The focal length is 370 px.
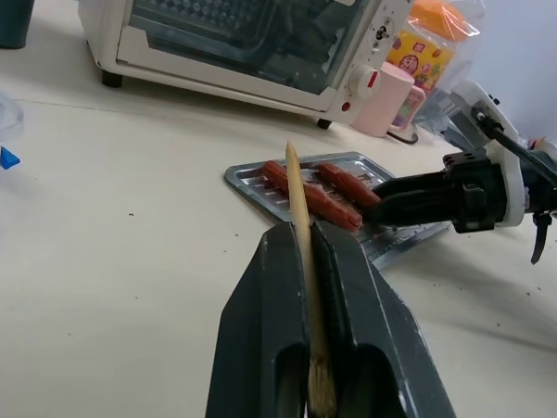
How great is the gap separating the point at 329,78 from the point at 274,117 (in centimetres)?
8.2

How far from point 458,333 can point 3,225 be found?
0.265 metres

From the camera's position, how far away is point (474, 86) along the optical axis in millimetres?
271

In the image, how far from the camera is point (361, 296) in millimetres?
65

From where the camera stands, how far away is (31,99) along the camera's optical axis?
0.268m

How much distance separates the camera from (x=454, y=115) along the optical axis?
11.26 inches

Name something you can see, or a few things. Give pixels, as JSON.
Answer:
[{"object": "wooden skewer", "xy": [300, 228]}]

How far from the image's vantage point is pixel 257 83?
384 mm

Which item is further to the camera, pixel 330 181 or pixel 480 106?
pixel 330 181

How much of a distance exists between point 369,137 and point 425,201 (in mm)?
298

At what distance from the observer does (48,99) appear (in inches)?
10.93

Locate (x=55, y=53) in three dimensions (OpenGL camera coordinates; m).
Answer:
(-0.224, 0.156, -0.356)

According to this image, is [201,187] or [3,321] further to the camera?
[201,187]

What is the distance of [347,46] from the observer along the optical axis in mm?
413

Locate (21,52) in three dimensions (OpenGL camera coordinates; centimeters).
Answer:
(-23.8, 14.6, -32.9)

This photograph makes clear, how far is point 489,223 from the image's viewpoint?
27.8 centimetres

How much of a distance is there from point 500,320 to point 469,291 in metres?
0.029

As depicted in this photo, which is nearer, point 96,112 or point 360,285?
point 360,285
